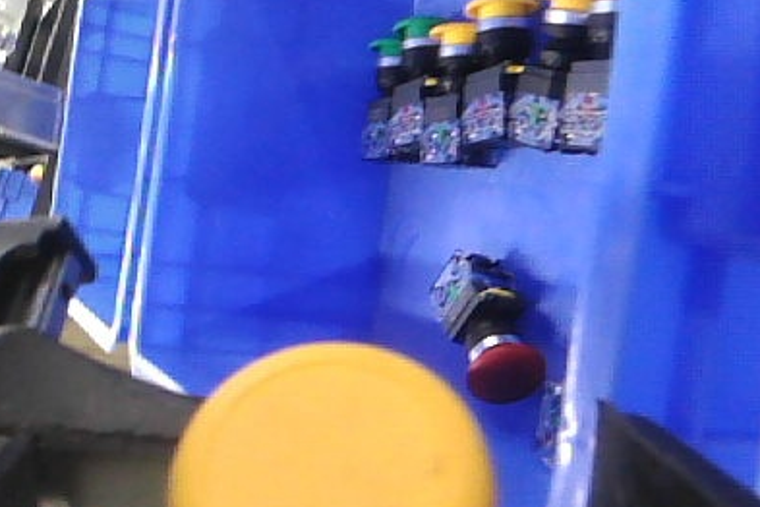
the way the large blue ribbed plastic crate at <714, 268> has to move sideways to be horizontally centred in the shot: left.
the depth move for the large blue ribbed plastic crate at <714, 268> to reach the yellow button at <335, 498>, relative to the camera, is closer
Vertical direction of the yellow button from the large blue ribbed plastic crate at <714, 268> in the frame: down
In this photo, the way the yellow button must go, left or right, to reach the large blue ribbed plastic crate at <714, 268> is right.
